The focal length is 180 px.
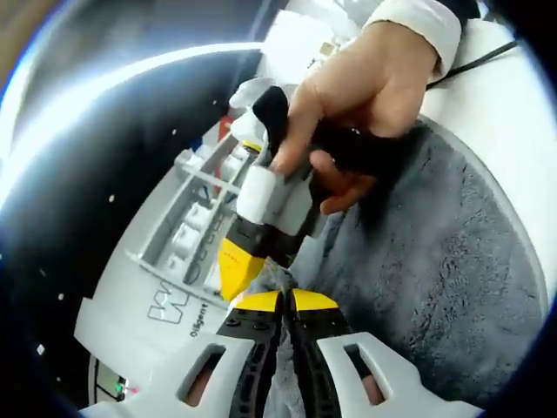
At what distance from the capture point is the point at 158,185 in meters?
2.843

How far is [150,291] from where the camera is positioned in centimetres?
189.9

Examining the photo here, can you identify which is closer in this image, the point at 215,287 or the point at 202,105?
the point at 215,287

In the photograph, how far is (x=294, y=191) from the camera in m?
0.120

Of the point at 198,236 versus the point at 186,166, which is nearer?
the point at 198,236

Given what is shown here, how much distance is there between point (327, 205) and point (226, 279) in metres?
0.093

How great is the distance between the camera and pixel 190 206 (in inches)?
111.43

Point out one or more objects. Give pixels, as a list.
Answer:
- grey towel [435,261]

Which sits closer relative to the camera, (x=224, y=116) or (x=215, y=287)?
(x=215, y=287)

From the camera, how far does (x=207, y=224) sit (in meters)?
2.132

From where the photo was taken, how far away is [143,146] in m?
2.139

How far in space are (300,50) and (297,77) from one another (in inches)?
35.89

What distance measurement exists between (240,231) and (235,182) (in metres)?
3.584

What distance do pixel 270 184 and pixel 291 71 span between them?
5.912 m

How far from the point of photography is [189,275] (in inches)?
89.39

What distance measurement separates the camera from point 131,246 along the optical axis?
211.1 centimetres

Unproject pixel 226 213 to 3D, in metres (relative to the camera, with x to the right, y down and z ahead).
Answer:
(-0.945, 0.086, 3.064)

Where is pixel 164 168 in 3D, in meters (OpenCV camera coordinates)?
(-2.251, -0.767, 2.952)
